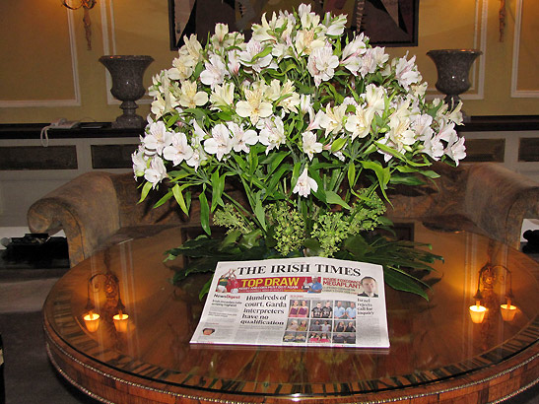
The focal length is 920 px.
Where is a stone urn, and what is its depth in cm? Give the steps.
Location: (127, 86)
Endpoints: (125, 55), (130, 127)
Span in pixels = sqrt((130 - 125)^2 + (127 - 55)^2) = 72 px
True span: about 34.7 cm
Depth = focal length * true span / span in pixels = 920 * 34.7 / 72 = 443.4 cm
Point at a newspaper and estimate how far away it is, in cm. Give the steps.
Location: (296, 304)
Endpoints: (205, 304), (384, 303)
Span in pixels = sqrt((384 - 205)^2 + (304 - 303)^2) = 179 px
True span: about 38.7 cm
Depth = focal length * true span / span in pixels = 920 * 38.7 / 179 = 198.9 cm
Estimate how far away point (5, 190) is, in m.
4.54
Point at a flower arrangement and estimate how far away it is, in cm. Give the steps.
Location: (293, 143)
Endpoints: (148, 125), (455, 164)
Span in pixels = sqrt((455 - 148)^2 + (164 - 125)^2) = 309 px
True span: about 69.2 cm
Depth = focal length * true span / span in pixels = 920 * 69.2 / 309 = 206.0 cm
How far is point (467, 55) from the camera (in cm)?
432.0
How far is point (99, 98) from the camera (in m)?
4.82
